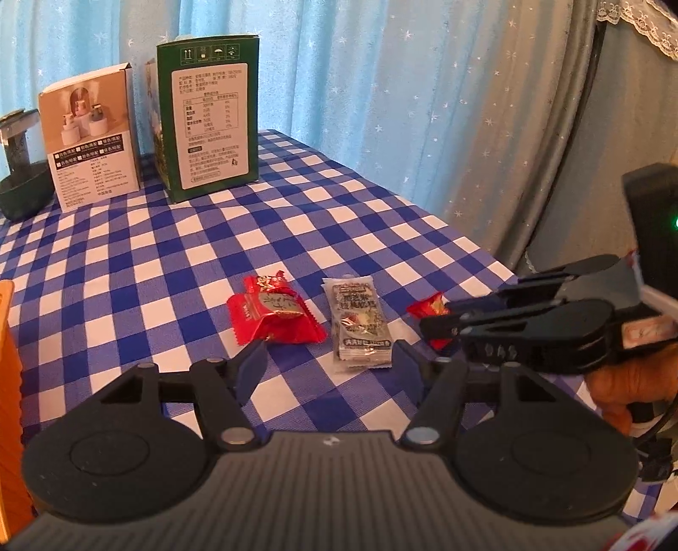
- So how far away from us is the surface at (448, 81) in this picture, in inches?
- Somewhere near 28.5 in.
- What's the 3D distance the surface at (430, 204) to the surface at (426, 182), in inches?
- roughly 4.8 in
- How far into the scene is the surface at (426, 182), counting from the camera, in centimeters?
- Somewhere near 93.2 cm.
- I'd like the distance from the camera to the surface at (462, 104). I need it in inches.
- Close to 31.6 in.
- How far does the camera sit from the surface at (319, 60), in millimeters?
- About 634 mm.
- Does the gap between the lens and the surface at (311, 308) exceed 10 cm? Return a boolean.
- true
